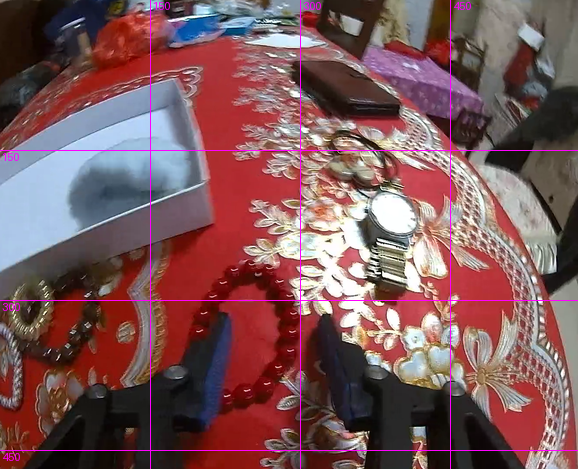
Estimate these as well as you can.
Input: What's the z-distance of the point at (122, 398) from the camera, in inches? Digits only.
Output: 2.3
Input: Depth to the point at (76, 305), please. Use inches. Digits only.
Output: 4.7
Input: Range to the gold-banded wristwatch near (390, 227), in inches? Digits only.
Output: 6.1
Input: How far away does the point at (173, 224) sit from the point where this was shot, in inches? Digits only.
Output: 5.7
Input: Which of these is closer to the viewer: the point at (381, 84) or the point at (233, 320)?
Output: point at (233, 320)
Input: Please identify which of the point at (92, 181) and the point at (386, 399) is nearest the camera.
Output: point at (386, 399)
